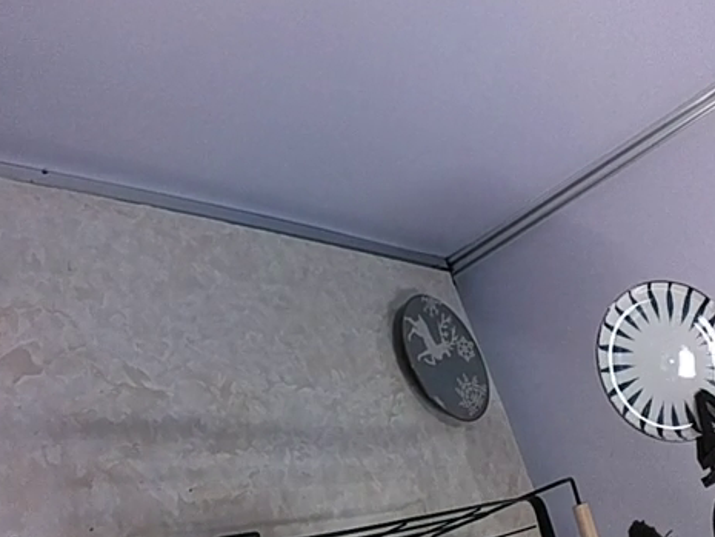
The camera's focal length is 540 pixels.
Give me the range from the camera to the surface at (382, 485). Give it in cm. I'd say 60.7 cm.
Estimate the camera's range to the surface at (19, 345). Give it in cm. The depth is 38.9 cm.
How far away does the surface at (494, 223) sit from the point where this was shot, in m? It's about 1.014 m away.
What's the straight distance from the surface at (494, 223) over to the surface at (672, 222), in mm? Somewhere around 337 mm.
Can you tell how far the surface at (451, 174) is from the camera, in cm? That's 80.6 cm.
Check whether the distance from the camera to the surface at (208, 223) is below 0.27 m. No.
